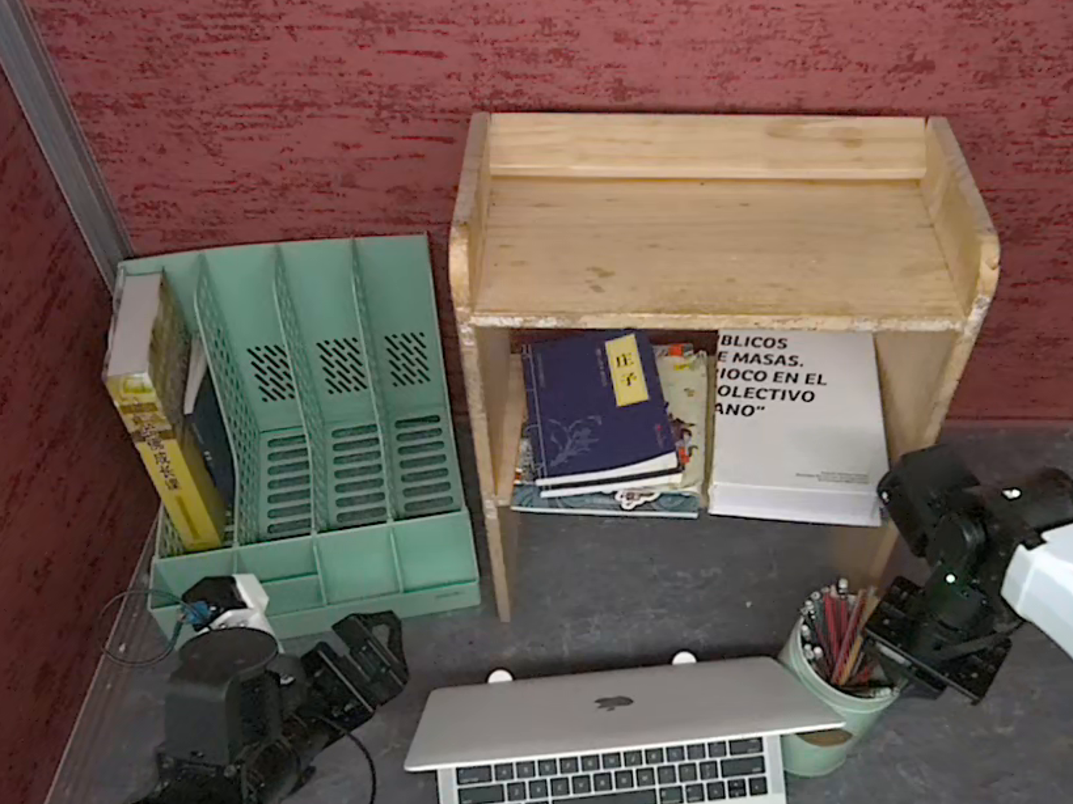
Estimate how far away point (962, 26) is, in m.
0.880
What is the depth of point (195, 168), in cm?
99.6
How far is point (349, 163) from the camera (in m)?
0.979
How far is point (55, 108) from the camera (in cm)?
92.0
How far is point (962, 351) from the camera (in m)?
0.738
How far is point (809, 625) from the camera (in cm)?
82.7
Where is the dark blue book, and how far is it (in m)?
(596, 407), 0.908 m
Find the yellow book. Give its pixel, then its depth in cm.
(147, 363), 91.2 cm
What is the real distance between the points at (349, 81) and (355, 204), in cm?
13.8
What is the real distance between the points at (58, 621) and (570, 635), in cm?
53.7
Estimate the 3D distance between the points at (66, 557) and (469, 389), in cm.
52.4
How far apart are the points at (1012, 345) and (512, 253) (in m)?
0.711
